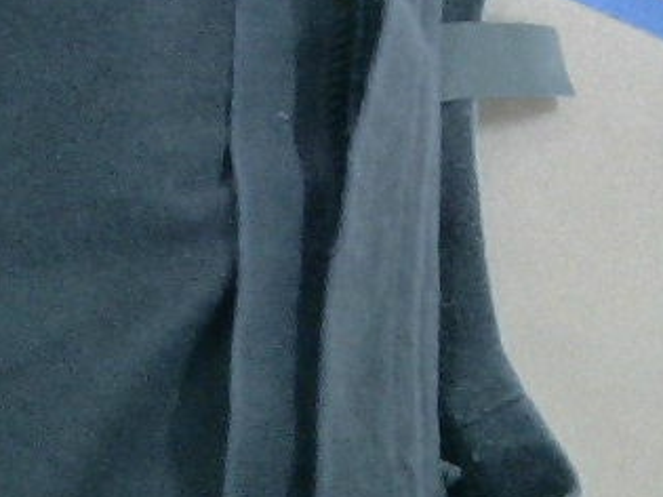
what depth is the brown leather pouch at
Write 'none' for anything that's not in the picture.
none
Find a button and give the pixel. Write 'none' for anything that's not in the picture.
none
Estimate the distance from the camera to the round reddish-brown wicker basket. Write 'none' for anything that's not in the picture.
none
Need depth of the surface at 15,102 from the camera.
about 16.1 centimetres
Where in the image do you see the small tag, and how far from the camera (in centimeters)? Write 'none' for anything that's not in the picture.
508,64, 20.7 centimetres
